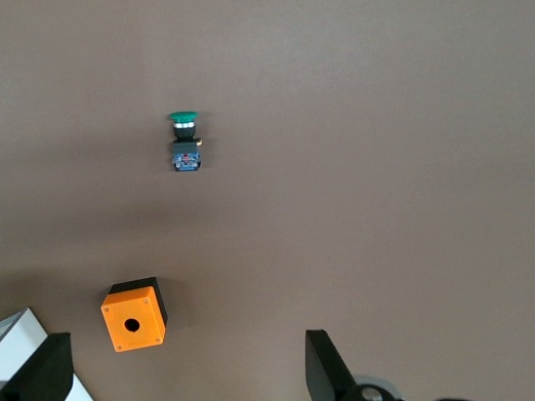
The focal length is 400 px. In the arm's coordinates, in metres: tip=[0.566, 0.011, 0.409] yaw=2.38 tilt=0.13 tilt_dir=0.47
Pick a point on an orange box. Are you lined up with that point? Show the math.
Orange box: pixel (131, 317)
Going straight down, the gripper lands at: (217, 165)
Error right in the image ≈ -0.124 m
Error up in the image ≈ -0.208 m
Image right, in the arm's axes = (cos(yaw), sin(yaw)) = (cos(2.38), sin(2.38)) = (-0.724, 0.690)
Image up, in the arm's axes = (-sin(yaw), cos(yaw)) = (-0.690, -0.724)
Move = error right * image right + error up * image up = -0.124 * (-0.724, 0.690) + (-0.208) * (-0.690, -0.724) = (0.233, 0.065) m
New position = tip + move = (0.566, 0.011) + (0.233, 0.065) = (0.799, 0.076) m
Length of the move = sqrt(0.233^2 + 0.065^2) = 0.242 m
Lined up (within 0.02 m)? 0.242 >= 0.02, so no
